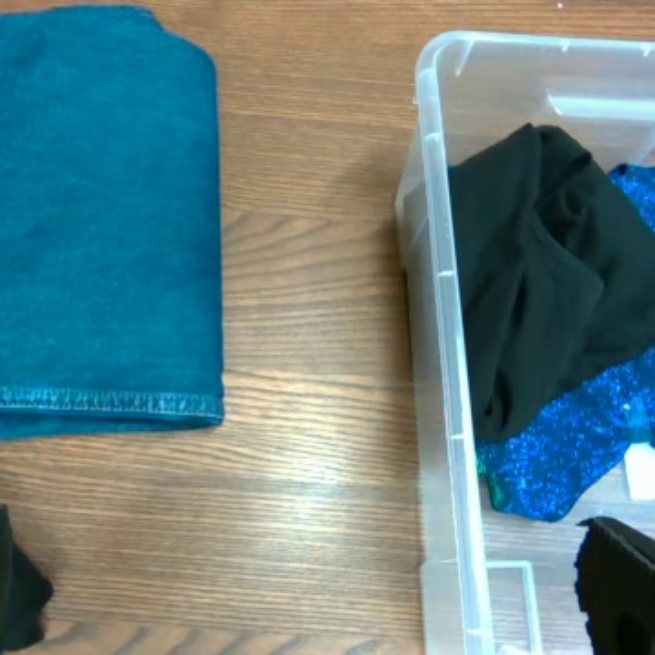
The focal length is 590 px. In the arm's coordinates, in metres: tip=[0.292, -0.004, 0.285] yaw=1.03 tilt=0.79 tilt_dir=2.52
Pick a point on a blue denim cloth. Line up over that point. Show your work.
Blue denim cloth: pixel (37, 228)
Spot straight below the gripper: (249, 535)
Error right in the picture ≈ -0.137 m
Error up in the picture ≈ 0.174 m
Picture right, in the arm's axes = (cos(yaw), sin(yaw)) = (cos(1.03), sin(1.03)) = (0.515, 0.857)
Picture up, in the arm's axes = (-sin(yaw), cos(yaw)) = (-0.857, 0.515)
Move = error right · picture right + error up · picture up = -0.137 · (0.515, 0.857) + 0.174 · (-0.857, 0.515) = (-0.220, -0.028) m
Target = tip + move = (0.292, -0.004) + (-0.220, -0.028) = (0.072, -0.032) m
Distance to move = √((-0.220)² + (-0.028)²) = 0.222 m
Lined up before moving (within 0.02 m)? 0.222 ≥ 0.02, so no
